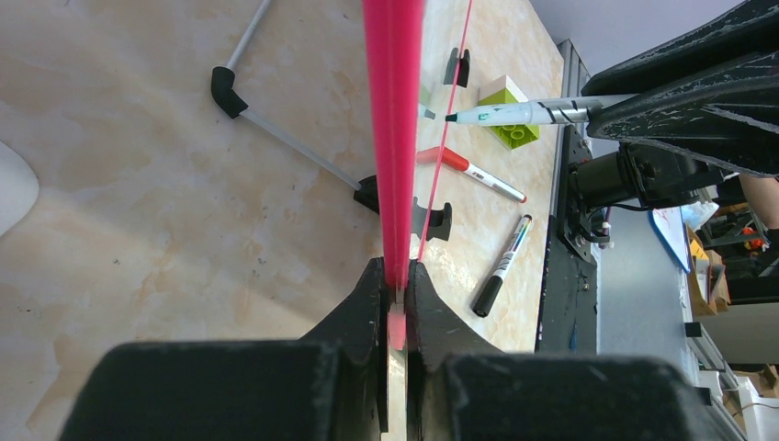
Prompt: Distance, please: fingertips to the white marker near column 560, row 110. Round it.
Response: approx. 9 centimeters

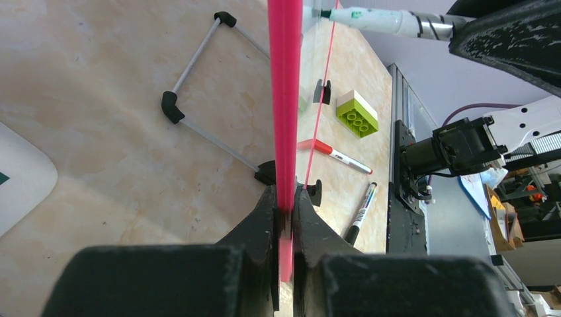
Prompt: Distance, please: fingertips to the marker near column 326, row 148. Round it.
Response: approx. 22 centimeters

